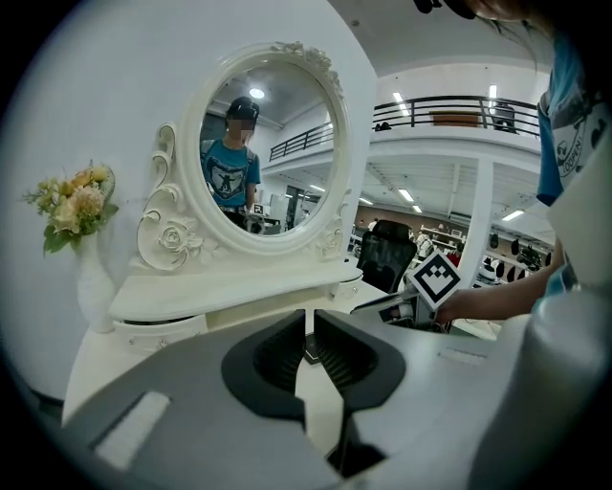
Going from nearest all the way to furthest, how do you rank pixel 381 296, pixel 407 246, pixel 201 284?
pixel 201 284 < pixel 381 296 < pixel 407 246

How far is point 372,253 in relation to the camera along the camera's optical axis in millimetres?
1313

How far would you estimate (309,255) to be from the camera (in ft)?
1.717

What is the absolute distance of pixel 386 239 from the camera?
124.7 cm

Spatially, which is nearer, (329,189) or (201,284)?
(201,284)

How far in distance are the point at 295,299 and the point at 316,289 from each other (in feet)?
0.359

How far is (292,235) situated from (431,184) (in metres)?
4.242

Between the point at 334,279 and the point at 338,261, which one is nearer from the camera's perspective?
the point at 334,279

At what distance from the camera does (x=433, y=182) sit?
107.34 inches

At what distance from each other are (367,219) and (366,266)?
3918 mm

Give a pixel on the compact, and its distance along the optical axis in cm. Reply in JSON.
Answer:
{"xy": [309, 353], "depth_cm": 24.8}

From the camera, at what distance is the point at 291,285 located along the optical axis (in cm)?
36.5

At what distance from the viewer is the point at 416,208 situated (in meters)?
4.252

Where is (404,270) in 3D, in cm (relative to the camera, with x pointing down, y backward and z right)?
(25.8, -109.8, 84.3)

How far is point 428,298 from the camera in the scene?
157mm

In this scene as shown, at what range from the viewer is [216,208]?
29.0cm

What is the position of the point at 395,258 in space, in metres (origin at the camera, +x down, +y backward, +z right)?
(0.164, -1.174, 0.788)

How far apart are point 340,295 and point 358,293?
131mm
